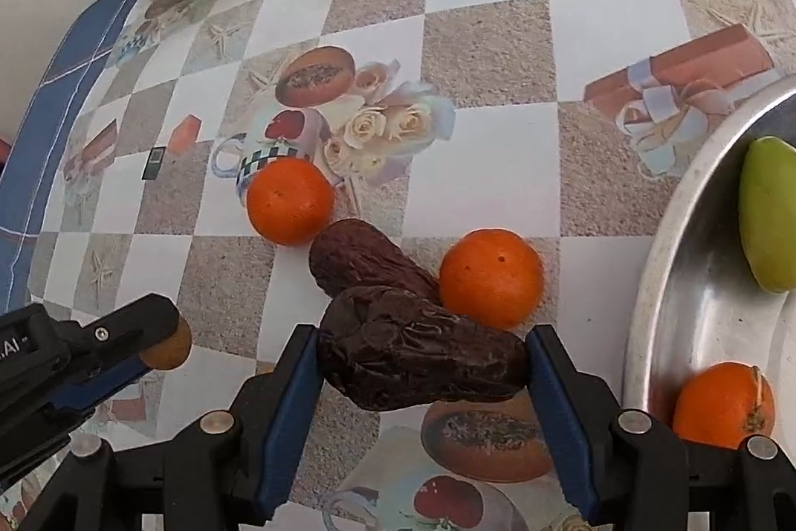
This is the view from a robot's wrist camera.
In a horizontally flipped copy of this photo, which side of the dark wrinkled fruit at 391,349 would the green pear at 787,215 be on: right or left? left
To pan the camera from the dark wrinkled fruit at 391,349 toward the green pear, which way should it turn, left or right? right
